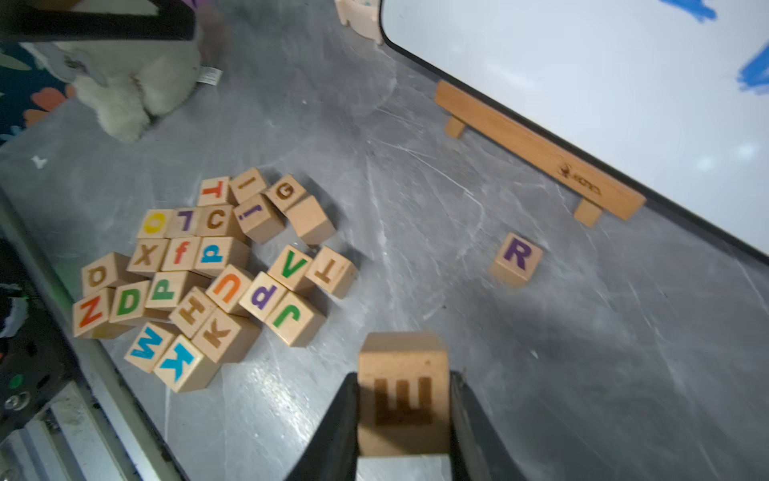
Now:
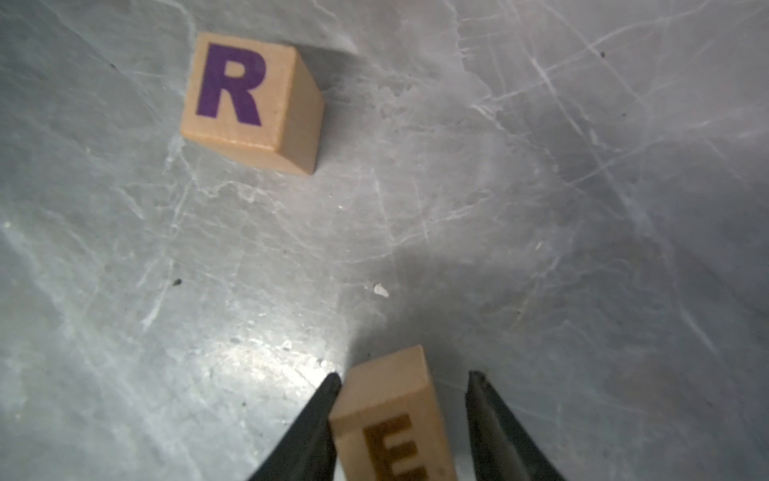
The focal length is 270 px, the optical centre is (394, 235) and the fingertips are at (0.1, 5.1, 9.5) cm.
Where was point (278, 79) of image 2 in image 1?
[534, 257]
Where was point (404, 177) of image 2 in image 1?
[558, 308]
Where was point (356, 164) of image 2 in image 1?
[538, 293]
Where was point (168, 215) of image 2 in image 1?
[450, 278]
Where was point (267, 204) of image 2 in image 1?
[493, 292]
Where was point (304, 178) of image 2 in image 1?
[512, 290]
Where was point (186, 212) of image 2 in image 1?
[457, 280]
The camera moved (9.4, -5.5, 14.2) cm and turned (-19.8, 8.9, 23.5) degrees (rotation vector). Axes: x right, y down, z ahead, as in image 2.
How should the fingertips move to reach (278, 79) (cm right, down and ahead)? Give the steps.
Match in image 1: (534, 257)
Lens distortion: small
With the camera's turn undone = (534, 257) rotated by (19.8, -8.9, -23.5) degrees = (470, 116)
Shift in x = 470 - 278 = 192 px
Pixels from centre = 470 - 394 = 76 px
Depth = (focal length × move right - pixels from centre × move ahead) / shift = (270 × 9.4 - 76 × 14.2) / 192 = (2538 - 1079.2) / 192 = 1458.8 / 192 = 7.6 cm
Right of the camera ≈ -3.3 cm
Down from the camera ≈ -4.1 cm
Offset = (right, down, depth) - fingertips = (-3.3, -4.1, 7.6) - (0.1, 5.1, 9.5) = (-3.4, -9.2, -1.9) cm
Is that point where the fingertips would close? no
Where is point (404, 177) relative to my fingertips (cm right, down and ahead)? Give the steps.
Match in image 1: (558, 308)
Lens distortion: small
With the camera's turn undone = (558, 308) rotated by (19.8, -8.9, -23.5) degrees = (503, 155)
Shift in x = 503 - 404 = 99 px
Pixels from centre = 503 - 394 = 109 px
Depth = (focal length × move right - pixels from centre × move ahead) / shift = (270 × 9.4 - 109 × 14.2) / 99 = (2538 - 1547.8) / 99 = 990.2 / 99 = 10.0 cm
Right of the camera ≈ 0.4 cm
Down from the camera ≈ -2.0 cm
Offset = (right, down, depth) - fingertips = (0.4, -2.0, 10.0) - (0.1, 5.1, 9.5) = (0.3, -7.1, 0.5) cm
Is that point where the fingertips would close? no
